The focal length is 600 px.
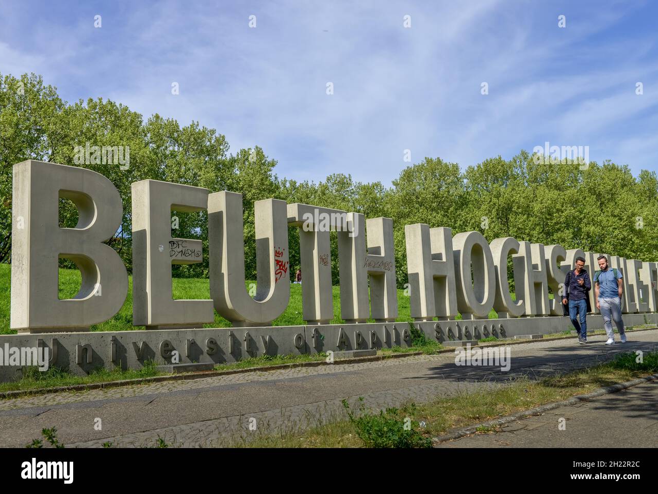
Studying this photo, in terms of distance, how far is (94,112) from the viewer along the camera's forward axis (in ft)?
133

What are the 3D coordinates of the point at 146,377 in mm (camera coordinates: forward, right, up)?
(10688, -3250, -2326)

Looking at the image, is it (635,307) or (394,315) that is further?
(635,307)

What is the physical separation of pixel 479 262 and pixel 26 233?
1685 cm

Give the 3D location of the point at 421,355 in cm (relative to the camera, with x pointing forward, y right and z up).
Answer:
(1609, 247, -292)

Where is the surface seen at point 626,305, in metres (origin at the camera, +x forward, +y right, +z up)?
(32.93, 16.36, -3.24)

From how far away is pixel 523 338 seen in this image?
70.3 ft

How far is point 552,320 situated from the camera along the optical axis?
85.9 ft

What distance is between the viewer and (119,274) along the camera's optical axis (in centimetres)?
1250

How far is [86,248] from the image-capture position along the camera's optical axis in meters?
11.9

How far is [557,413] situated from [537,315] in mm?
20491

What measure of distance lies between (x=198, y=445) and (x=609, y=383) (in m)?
6.00

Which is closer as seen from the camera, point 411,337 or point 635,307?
point 411,337

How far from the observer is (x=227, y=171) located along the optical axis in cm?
4799

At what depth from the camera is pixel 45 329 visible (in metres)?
11.2

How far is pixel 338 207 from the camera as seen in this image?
54.8m

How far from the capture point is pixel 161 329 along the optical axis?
1302cm

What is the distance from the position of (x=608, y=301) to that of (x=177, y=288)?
1677 cm

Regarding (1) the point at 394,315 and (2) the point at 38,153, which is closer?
(1) the point at 394,315

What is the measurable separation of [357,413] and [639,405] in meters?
3.35

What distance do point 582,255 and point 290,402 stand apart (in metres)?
25.5
